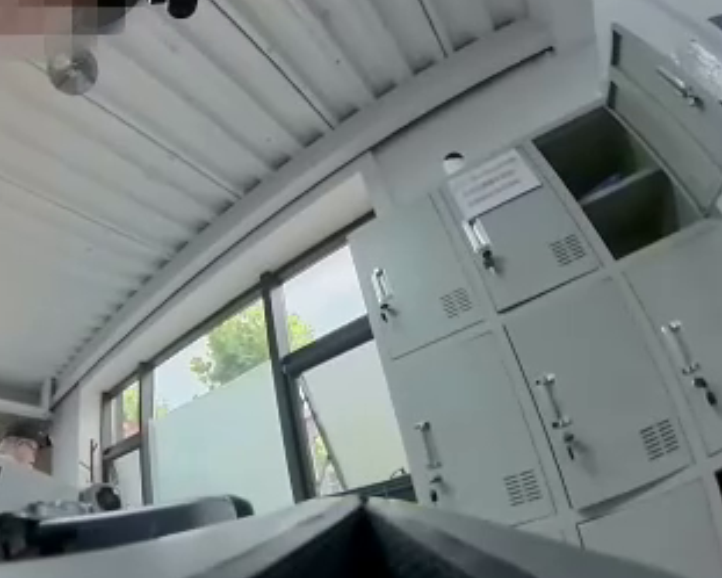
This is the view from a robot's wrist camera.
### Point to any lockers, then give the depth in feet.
x=576, y=367, 2.1 feet

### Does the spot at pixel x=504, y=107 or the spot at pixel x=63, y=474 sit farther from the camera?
The spot at pixel x=63, y=474

